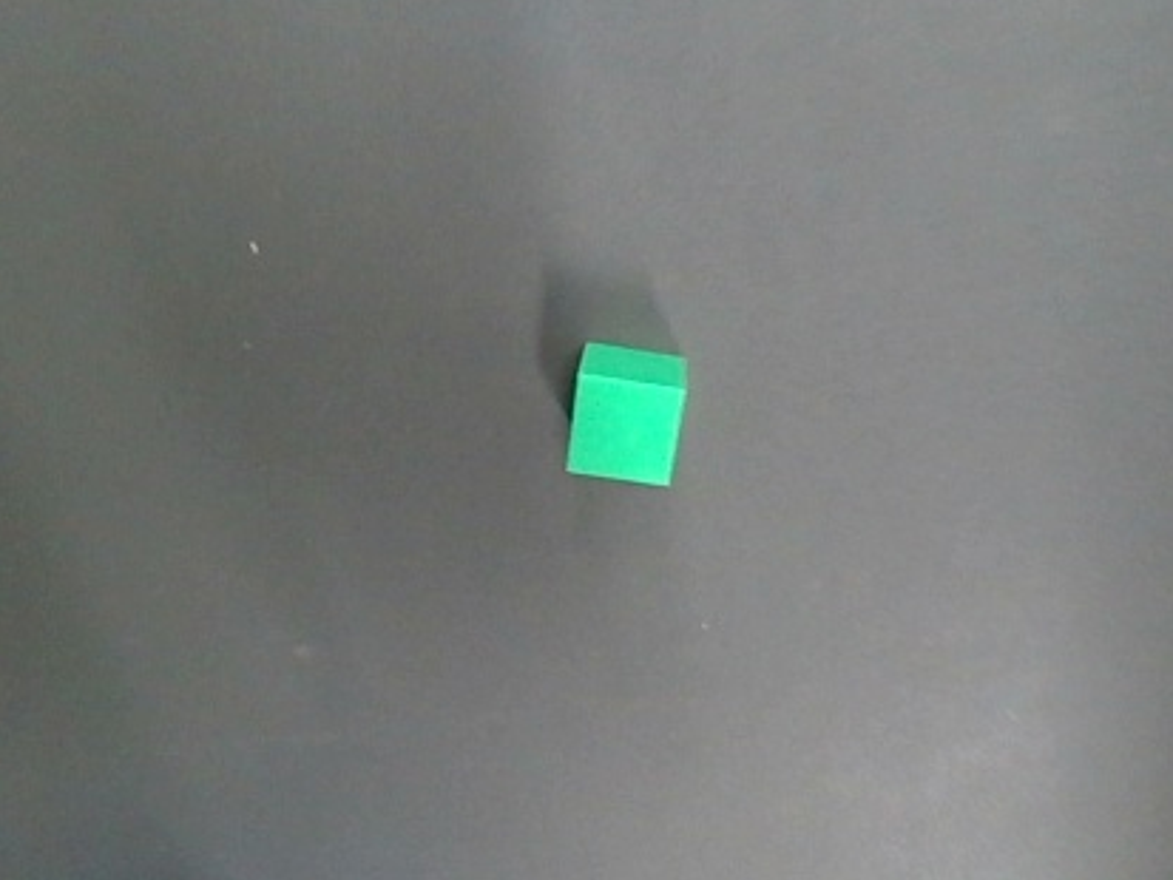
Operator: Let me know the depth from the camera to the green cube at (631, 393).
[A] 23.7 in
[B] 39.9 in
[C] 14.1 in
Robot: C
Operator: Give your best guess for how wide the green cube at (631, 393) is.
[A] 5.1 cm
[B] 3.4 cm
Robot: B
